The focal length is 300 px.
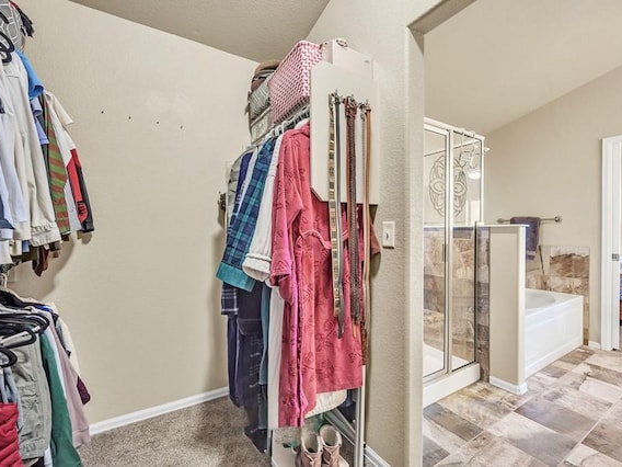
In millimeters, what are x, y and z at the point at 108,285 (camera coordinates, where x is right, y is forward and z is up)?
(-1182, 1796, -304)

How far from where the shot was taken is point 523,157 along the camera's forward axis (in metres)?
3.66

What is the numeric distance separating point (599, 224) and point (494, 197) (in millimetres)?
1189

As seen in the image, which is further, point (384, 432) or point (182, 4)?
point (182, 4)

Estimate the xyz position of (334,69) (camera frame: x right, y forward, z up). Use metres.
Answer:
(0.10, 1.24, 0.67)

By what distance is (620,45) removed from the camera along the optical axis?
261cm

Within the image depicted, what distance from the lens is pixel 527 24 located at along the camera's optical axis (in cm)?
223

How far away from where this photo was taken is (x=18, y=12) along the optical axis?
1355mm

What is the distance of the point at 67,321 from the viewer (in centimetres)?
170

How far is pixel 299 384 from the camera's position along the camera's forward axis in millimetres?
1117

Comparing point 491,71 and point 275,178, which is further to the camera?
point 491,71

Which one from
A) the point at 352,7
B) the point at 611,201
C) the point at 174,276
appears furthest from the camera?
the point at 611,201

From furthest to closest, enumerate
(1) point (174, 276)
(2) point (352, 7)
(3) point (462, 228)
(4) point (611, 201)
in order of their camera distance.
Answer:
(4) point (611, 201) → (3) point (462, 228) → (1) point (174, 276) → (2) point (352, 7)

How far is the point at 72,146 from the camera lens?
5.04 feet

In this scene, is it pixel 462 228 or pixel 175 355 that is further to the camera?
pixel 462 228

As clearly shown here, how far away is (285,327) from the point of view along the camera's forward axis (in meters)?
1.16

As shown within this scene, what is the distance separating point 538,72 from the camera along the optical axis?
2.87 meters

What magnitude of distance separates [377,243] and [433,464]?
115 cm

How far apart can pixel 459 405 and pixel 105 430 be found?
7.18 feet

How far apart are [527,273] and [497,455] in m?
2.79

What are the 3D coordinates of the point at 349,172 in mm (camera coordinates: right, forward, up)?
(165, 1266, 256)

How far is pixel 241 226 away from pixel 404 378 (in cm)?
94

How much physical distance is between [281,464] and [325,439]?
0.23 meters
